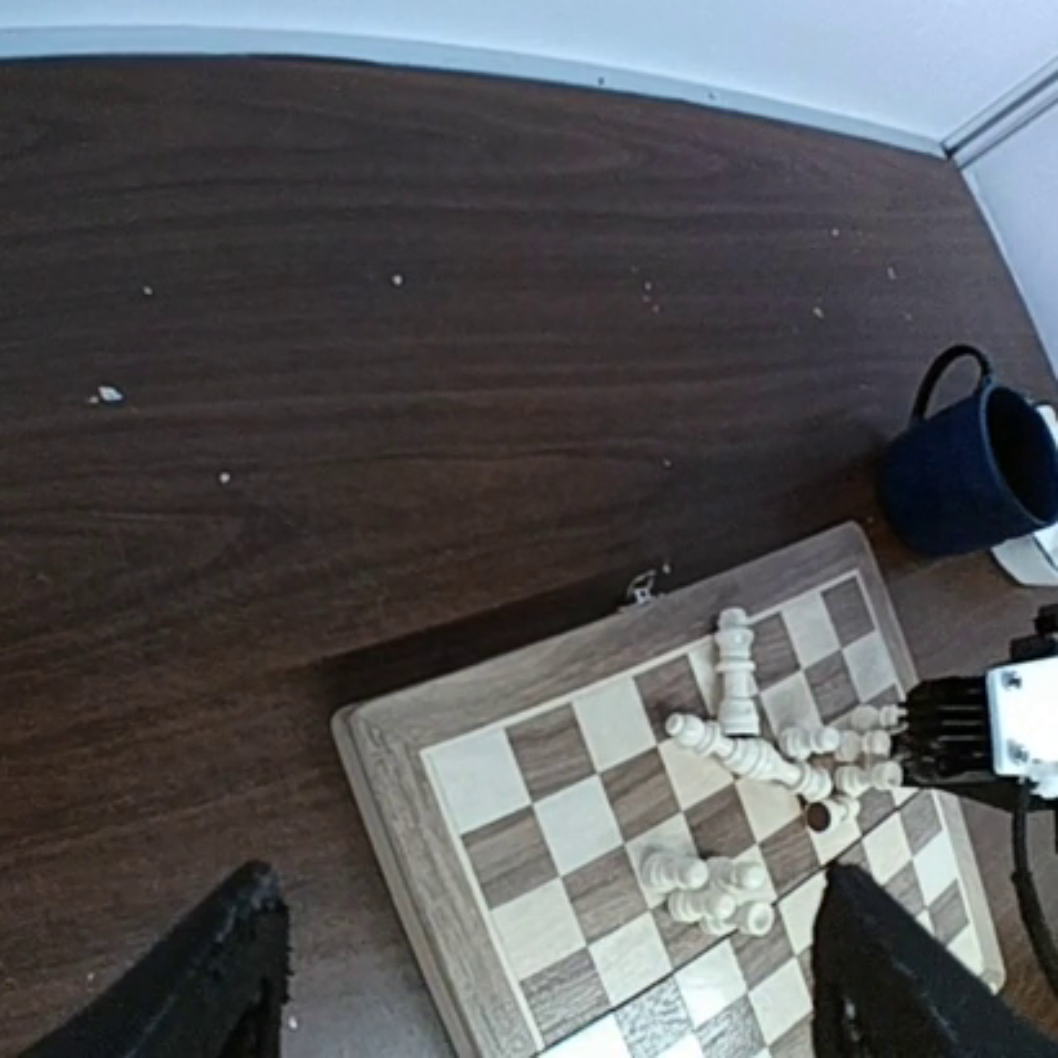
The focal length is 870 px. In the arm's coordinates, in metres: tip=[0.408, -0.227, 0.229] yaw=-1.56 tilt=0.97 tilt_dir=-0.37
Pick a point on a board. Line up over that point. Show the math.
Board: pixel (517, 780)
Where the gripper would land: (248, 860)
Offset right in the image ≈ 0.090 m
Offset up in the image ≈ 0.035 m
Image right, in the arm's axes = (cos(yaw), sin(yaw)) = (cos(-1.56), sin(-1.56)) = (0.011, -1.000)
Image up, in the arm's axes = (-sin(yaw), cos(yaw)) = (1.000, 0.011)
Move = offset right × image right + offset up × image up = 0.090 × (0.011, -1.000) + 0.035 × (1.000, 0.011) = (0.036, -0.090) m
Goal = tip + move = (0.408, -0.227) + (0.036, -0.090) = (0.444, -0.317) m
Distance to move = √(0.036² + (-0.090)²) = 0.097 m
Lined up before the move (within 0.02 m)? 0.097 ≥ 0.02, so no
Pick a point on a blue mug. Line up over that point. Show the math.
Blue mug: pixel (971, 478)
Where the gripper would land: (248, 860)
Offset right in the image ≈ 0.338 m
Offset up in the image ≈ 0.190 m
Image right, in the arm's axes = (cos(yaw), sin(yaw)) = (cos(-1.56), sin(-1.56)) = (0.011, -1.000)
Image up, in the arm's axes = (-sin(yaw), cos(yaw)) = (1.000, 0.011)
Move = offset right × image right + offset up × image up = 0.338 × (0.011, -1.000) + 0.190 × (1.000, 0.011) = (0.194, -0.336) m
Goal = tip + move = (0.408, -0.227) + (0.194, -0.336) = (0.602, -0.563) m
Distance to move = √(0.194² + (-0.336)²) = 0.388 m
Lined up before the move (within 0.02 m)? 0.388 ≥ 0.02, so no
